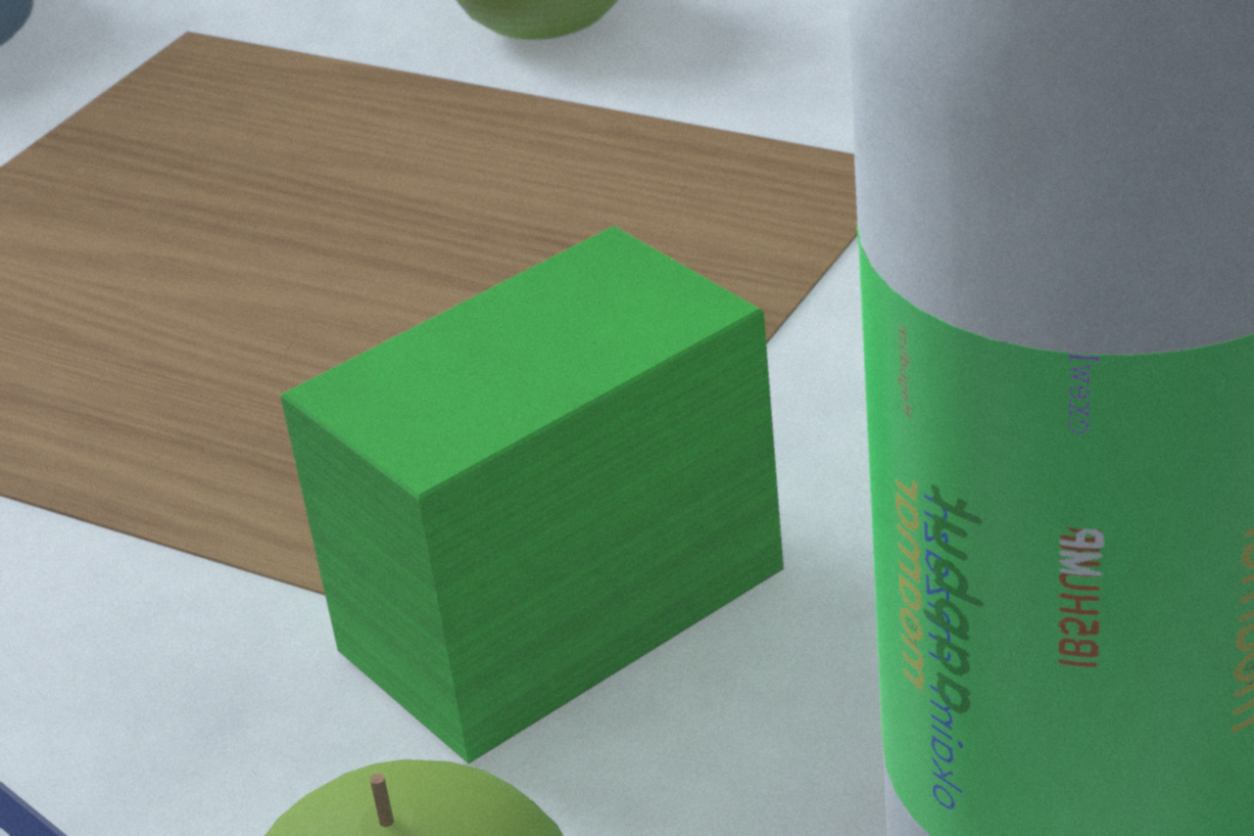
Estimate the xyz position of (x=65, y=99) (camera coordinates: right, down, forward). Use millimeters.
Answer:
(-178, -101, 758)

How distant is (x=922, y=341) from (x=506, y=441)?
0.133 metres

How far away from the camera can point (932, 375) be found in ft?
1.156

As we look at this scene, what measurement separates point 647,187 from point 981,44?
36.1 cm

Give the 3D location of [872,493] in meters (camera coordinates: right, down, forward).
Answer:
(0.040, 0.012, 0.392)

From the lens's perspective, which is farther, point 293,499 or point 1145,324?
point 293,499

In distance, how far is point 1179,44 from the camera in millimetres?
310

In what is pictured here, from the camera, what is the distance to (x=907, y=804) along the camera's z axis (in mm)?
417

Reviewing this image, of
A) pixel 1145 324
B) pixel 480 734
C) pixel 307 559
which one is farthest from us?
pixel 307 559

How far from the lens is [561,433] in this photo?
47.0cm

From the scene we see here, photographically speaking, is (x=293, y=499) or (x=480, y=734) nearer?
(x=480, y=734)

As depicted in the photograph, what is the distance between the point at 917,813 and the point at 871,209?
11.8 centimetres

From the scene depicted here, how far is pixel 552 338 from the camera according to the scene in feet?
1.613

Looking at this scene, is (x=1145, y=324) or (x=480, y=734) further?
(x=480, y=734)

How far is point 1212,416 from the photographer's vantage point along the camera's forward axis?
0.341 meters

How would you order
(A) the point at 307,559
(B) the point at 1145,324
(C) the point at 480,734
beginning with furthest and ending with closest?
(A) the point at 307,559, (C) the point at 480,734, (B) the point at 1145,324

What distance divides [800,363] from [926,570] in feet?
0.746

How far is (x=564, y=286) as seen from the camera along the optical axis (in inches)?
19.97

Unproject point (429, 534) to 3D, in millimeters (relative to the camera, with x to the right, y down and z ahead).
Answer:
(-38, 22, 458)

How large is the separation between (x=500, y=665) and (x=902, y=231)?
0.576ft

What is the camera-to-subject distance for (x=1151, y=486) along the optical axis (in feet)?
1.137

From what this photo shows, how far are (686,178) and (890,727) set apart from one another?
29.1cm

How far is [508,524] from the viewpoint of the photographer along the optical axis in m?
0.471
